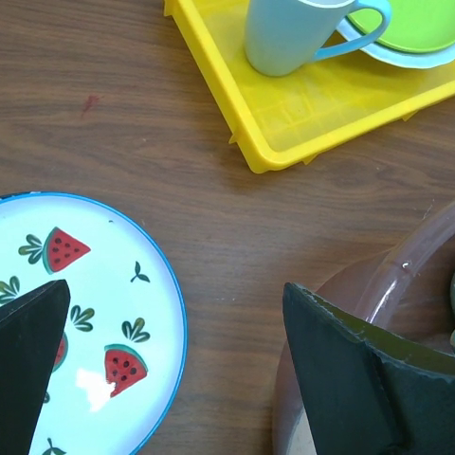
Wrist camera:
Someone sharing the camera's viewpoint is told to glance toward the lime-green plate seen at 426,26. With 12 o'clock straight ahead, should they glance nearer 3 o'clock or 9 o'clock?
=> 3 o'clock
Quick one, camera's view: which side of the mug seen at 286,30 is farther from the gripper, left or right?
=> Right
